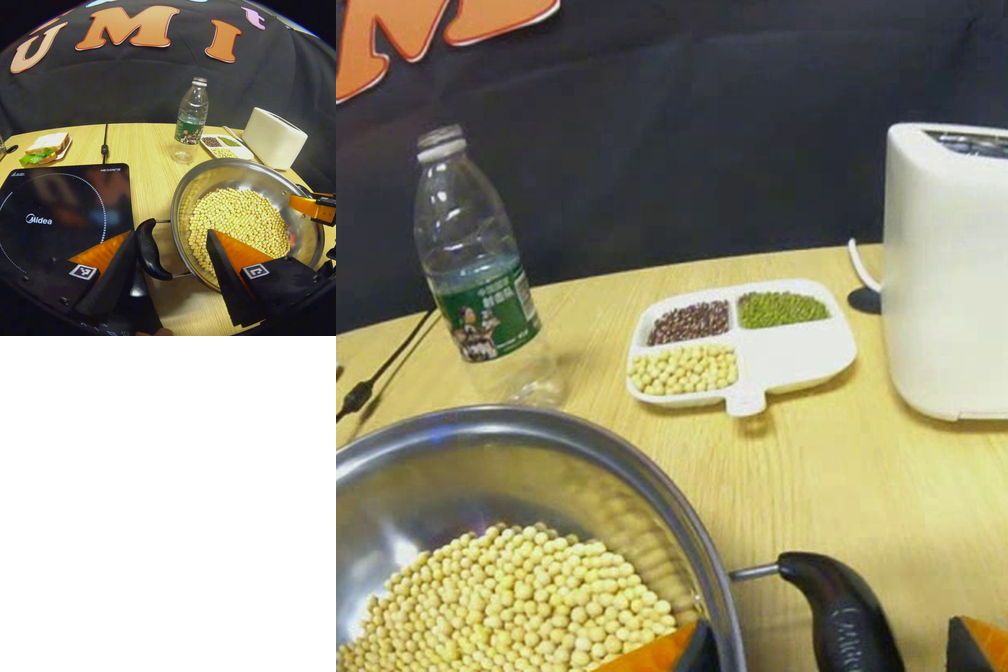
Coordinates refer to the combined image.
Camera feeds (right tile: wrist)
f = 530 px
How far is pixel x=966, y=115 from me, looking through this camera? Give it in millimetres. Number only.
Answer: 486
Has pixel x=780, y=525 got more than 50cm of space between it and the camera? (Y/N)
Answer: N
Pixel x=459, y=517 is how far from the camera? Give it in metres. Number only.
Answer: 0.242
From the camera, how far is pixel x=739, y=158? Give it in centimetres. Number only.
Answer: 56.7
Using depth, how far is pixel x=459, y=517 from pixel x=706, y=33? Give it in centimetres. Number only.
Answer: 56.8
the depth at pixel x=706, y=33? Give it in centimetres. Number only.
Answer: 50.1
